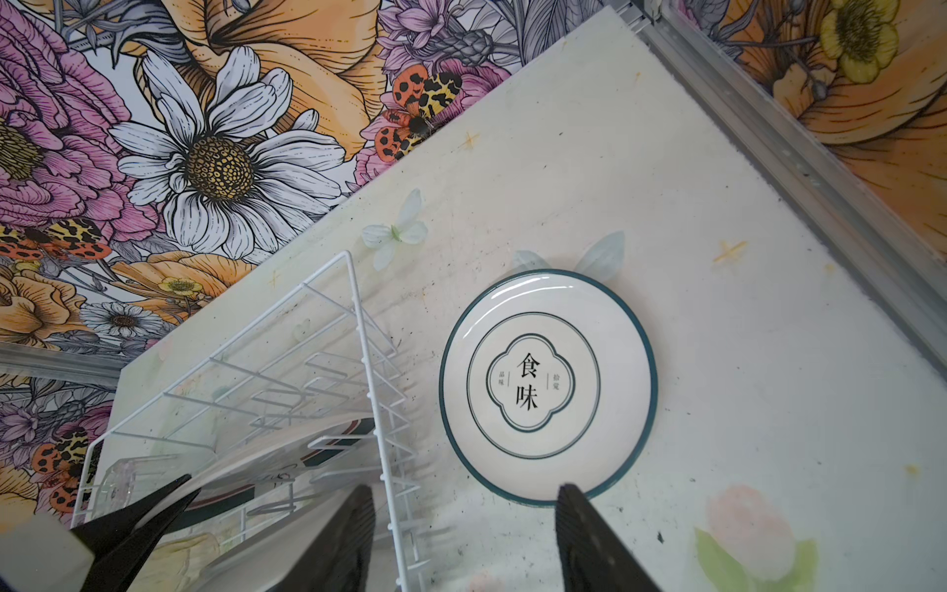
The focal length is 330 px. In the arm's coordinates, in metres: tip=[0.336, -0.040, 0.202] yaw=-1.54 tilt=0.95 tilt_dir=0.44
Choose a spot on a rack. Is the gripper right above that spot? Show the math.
Rack: pixel (297, 368)
Spot straight below the gripper: (578, 472)
Offset right in the picture ~ -0.361 m
Offset up in the picture ~ 0.113 m
Picture right, in the arm's axes = (cos(yaw), sin(yaw)) = (cos(-1.54), sin(-1.54)) = (0.031, -1.000)
Picture up, in the arm's axes = (-sin(yaw), cos(yaw)) = (1.000, 0.031)
Move = offset right * picture right + offset up * picture up = -0.361 * (0.031, -1.000) + 0.113 * (1.000, 0.031) = (0.102, 0.365) m
Goal = tip + move = (0.336, -0.040) + (0.102, 0.365) = (0.438, 0.325) m
Distance to move = sqrt(0.102**2 + 0.365**2) = 0.379 m
Lined up (within 0.02 m)? 0.379 >= 0.02, so no
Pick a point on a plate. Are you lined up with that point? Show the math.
Plate: pixel (547, 364)
Spot straight below the gripper: (578, 472)
Offset right in the picture ~ -0.018 m
Offset up in the picture ~ 0.077 m
Picture right, in the arm's axes = (cos(yaw), sin(yaw)) = (cos(-1.54), sin(-1.54)) = (0.031, -1.000)
Picture up, in the arm's axes = (-sin(yaw), cos(yaw)) = (1.000, 0.031)
Move = offset right * picture right + offset up * picture up = -0.018 * (0.031, -1.000) + 0.077 * (1.000, 0.031) = (0.076, 0.020) m
Goal = tip + move = (0.336, -0.040) + (0.076, 0.020) = (0.412, -0.020) m
Distance to move = sqrt(0.076**2 + 0.020**2) = 0.079 m
Lined up (within 0.02 m)? 0.079 >= 0.02, so no
